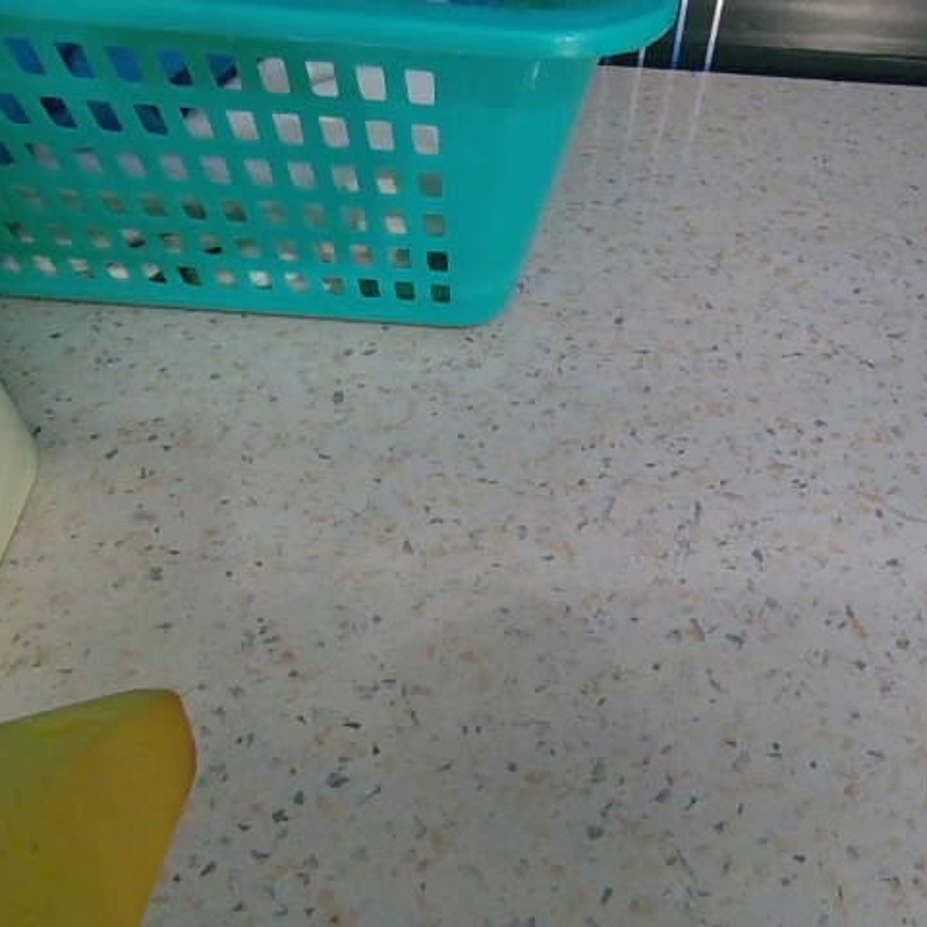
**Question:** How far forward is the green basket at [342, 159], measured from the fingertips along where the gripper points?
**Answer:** 12.5 cm.

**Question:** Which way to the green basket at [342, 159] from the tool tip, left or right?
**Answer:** Left.

